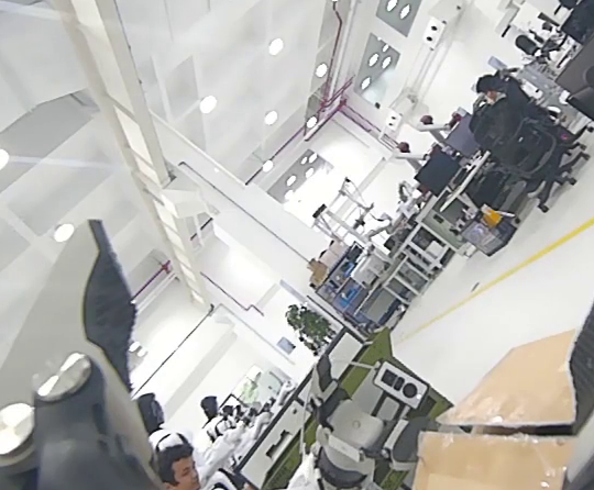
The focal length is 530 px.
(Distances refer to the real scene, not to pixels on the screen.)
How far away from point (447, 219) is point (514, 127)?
151.9 centimetres

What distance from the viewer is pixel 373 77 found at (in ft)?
20.337

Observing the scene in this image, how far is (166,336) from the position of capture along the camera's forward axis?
23.743ft

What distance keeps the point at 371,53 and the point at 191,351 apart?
4.374 metres

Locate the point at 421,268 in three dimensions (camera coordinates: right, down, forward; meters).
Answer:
(1.444, 0.295, 6.236)

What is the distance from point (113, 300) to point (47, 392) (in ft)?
0.086

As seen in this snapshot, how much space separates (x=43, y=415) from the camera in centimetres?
8.5

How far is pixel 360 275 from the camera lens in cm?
633.3

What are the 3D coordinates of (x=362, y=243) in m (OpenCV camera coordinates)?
(0.728, -0.012, 6.238)

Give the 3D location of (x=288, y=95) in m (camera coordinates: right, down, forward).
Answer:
(-0.154, -1.867, 6.546)

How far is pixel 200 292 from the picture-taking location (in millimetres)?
7153

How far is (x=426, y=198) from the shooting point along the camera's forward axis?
19.208 ft

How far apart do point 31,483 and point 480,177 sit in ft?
17.952

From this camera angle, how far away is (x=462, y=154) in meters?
5.219

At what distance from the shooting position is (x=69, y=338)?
0.097 m

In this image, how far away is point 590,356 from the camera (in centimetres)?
8.8
